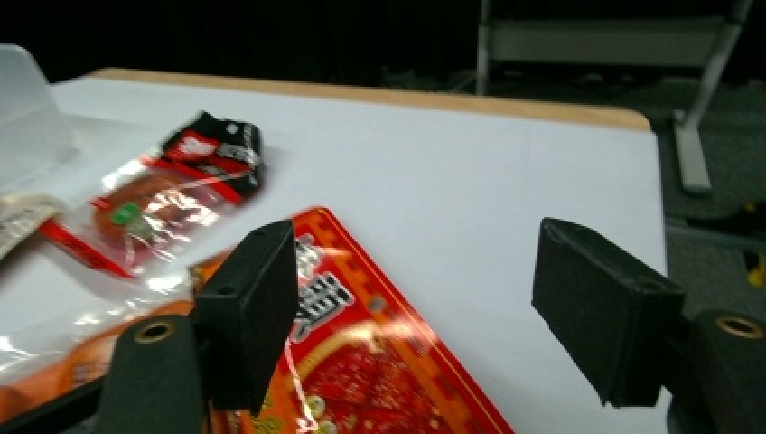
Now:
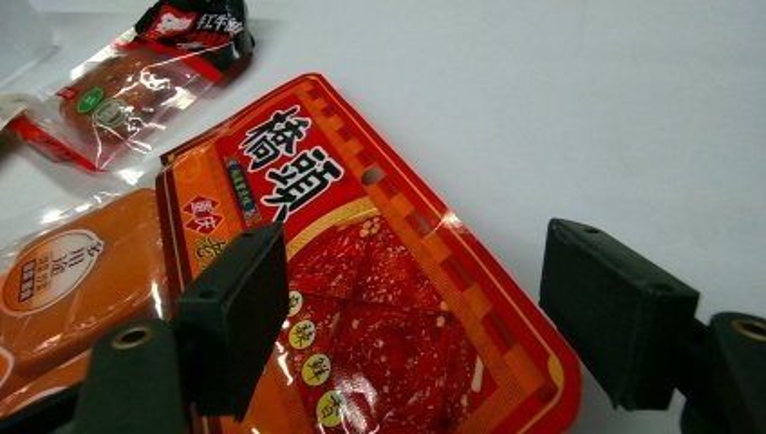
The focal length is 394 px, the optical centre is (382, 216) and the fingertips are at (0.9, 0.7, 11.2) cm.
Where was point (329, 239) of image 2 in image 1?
[345, 354]
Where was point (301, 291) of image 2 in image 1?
[322, 396]
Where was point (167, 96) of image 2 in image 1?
[191, 213]
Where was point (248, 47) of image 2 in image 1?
[262, 173]
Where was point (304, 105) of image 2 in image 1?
[316, 235]
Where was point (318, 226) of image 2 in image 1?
[336, 343]
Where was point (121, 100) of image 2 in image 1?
[153, 214]
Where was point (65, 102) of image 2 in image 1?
[100, 212]
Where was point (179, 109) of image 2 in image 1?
[204, 225]
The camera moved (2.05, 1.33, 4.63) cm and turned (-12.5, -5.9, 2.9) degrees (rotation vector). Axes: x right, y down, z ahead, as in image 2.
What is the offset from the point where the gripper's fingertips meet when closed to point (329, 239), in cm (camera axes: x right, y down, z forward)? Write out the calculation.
In image 1: (345, 354)
Lens distortion: small
Corrected for the turn = (345, 354) rotated by (12.5, 5.9, -2.9) degrees = (391, 263)
Disparity in x = 391 - 329 = 62 px
Pixels from centre = 391 - 382 = 9 px
Depth = (focal length * move right - pixels from centre * move ahead) / disparity = (394 * 2.05 - 9 * 4.63) / 62 = (807.7 - 41.67) / 62 = 766.03 / 62 = 12.4 cm
Right of the camera = (x - centre x) * depth / focal length = (329 - 382) * 12.4 / 394 = -1.7 cm
Down from the camera = (y - centre y) * depth / focal length = (239 - 216) * 12.4 / 394 = 0.7 cm
Offset = (right, down, depth) - fingertips = (-1.7, 0.7, 12.4) - (0.9, 0.7, 11.2) = (-2.6, 0.0, 1.2) cm
Would closing now pinch that exact spot? maybe
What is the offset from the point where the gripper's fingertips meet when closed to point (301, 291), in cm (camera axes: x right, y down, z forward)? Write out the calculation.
In image 1: (322, 396)
Lens distortion: small
Corrected for the turn = (322, 396) rotated by (12.5, 5.9, -2.9) degrees = (372, 301)
Disparity in x = 372 - 301 = 71 px
Pixels from centre = 372 - 382 = -10 px
Depth = (focal length * move right - pixels from centre * move ahead) / disparity = (394 * 2.05 - (-10) * 4.63) / 71 = (807.7 - (-46.3)) / 71 = 854 / 71 = 12.0 cm
Right of the camera = (x - centre x) * depth / focal length = (301 - 382) * 12.0 / 394 = -2.5 cm
Down from the camera = (y - centre y) * depth / focal length = (291 - 216) * 12.0 / 394 = 2.3 cm
Offset = (right, down, depth) - fingertips = (-2.5, 2.3, 12.0) - (0.9, 0.7, 11.2) = (-3.4, 1.6, 0.8) cm
Would closing now pinch that exact spot? no
